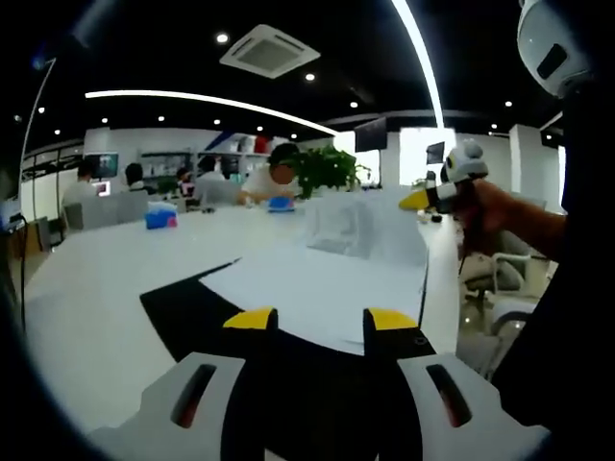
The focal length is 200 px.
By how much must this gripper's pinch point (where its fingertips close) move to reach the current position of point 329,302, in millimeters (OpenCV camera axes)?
(17, 43, 109)

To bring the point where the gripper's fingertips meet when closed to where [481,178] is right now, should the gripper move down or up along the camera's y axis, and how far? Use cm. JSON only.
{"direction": "up", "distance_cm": 13.2}

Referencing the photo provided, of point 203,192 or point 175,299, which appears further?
point 203,192

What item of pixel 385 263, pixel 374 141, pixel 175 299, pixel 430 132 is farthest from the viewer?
pixel 430 132

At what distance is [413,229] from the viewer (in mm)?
322

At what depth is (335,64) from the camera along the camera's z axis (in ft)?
8.814

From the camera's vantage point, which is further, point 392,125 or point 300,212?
point 392,125

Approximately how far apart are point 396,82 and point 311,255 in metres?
4.233

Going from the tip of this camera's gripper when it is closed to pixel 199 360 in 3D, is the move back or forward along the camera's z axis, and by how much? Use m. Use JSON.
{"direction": "back", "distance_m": 0.072}

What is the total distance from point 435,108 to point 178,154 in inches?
239.82

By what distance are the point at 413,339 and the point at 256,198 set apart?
1.298 meters

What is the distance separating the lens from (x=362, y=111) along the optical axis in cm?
488.0

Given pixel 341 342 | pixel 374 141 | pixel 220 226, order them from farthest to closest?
pixel 374 141 → pixel 220 226 → pixel 341 342

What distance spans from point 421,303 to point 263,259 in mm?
274

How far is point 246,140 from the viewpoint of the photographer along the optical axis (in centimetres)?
497.1

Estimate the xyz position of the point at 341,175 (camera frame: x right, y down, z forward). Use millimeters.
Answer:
(100, -203, 811)

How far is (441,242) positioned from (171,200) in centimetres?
294.9

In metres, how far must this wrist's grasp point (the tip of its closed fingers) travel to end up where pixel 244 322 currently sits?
0.051

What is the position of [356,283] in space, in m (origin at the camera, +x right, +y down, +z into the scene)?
(0.055, 0.084, 0.278)

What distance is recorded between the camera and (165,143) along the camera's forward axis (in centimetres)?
367.9

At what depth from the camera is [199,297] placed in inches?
8.75

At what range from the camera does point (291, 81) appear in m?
3.291

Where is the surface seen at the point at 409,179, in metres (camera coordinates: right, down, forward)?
(2.438, -1.206, 4.870)

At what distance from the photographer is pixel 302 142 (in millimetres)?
6423

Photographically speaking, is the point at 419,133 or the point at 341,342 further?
the point at 419,133

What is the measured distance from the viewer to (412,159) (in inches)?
188.09

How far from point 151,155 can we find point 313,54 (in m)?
4.140
